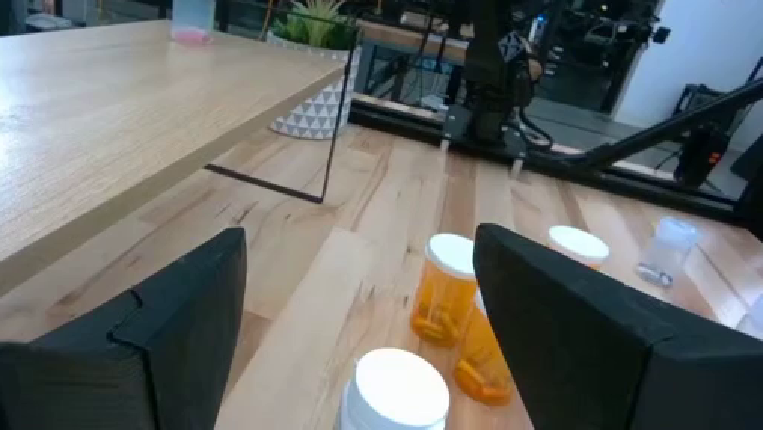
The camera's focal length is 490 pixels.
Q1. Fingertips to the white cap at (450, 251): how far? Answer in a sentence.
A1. The gap is 24.0 centimeters.

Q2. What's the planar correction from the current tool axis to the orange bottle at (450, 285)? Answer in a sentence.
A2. It's 7.8 centimeters to the right and 12.9 centimeters down.

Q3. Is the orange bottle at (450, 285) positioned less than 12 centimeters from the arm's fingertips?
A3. No

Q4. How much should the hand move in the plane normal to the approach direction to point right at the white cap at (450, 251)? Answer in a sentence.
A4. The alignment correction needed for the white cap at (450, 251) in gripper coordinates is 8.1 centimeters to the right and 11.3 centimeters down.

